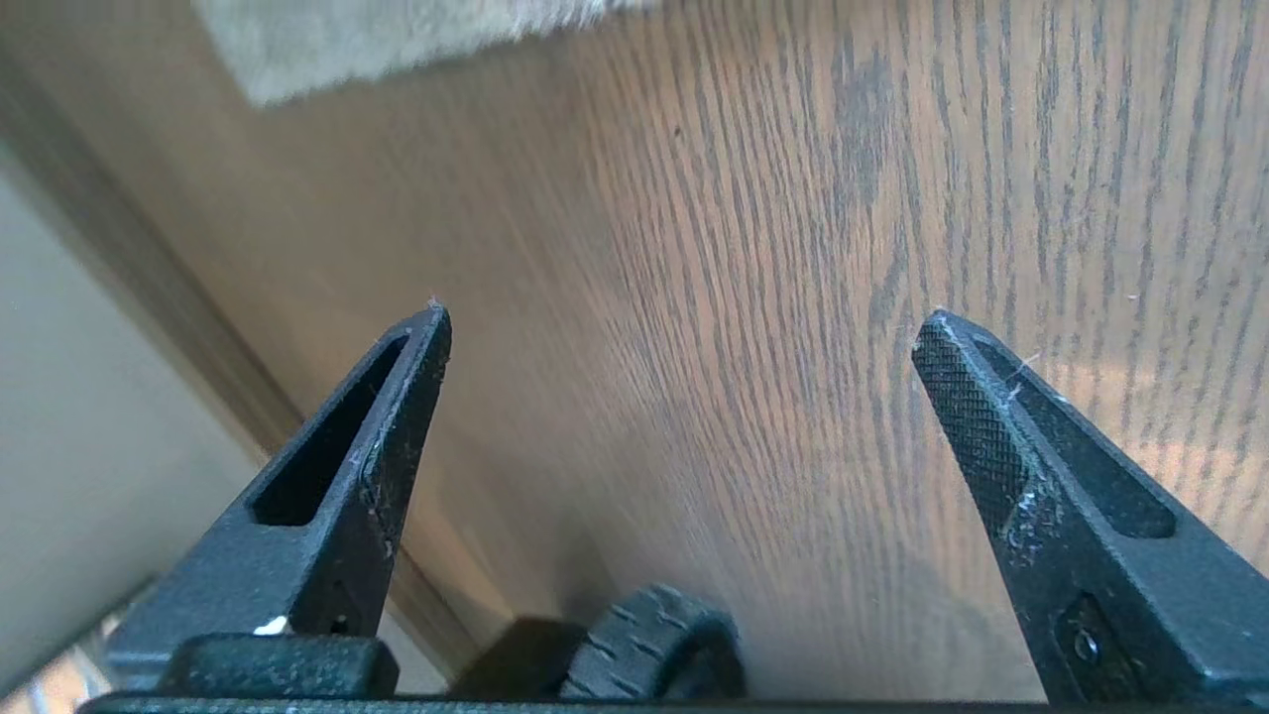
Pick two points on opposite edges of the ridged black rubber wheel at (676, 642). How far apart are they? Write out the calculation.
Real span ~ 9.9 cm
Edge pixels: (584, 642), (735, 642)
Apparent span = 735 - 584 = 151 px
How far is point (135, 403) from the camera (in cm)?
67.9
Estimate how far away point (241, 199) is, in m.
0.491
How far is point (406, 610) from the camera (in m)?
0.853
